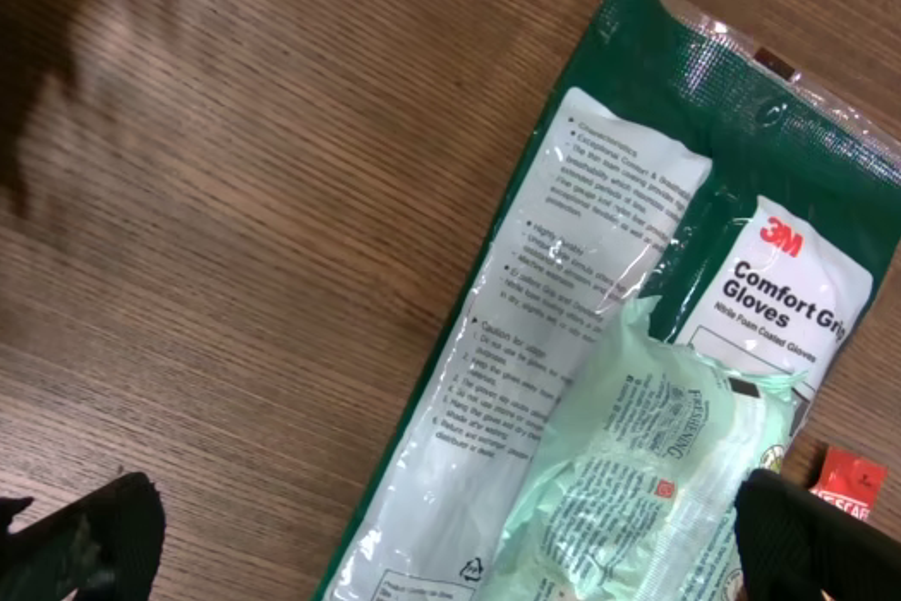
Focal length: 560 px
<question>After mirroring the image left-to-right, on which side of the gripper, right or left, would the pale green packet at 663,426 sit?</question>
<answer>left</answer>
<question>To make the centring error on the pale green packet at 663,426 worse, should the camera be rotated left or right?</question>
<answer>left</answer>
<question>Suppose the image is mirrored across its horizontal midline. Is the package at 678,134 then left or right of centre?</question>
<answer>right</answer>
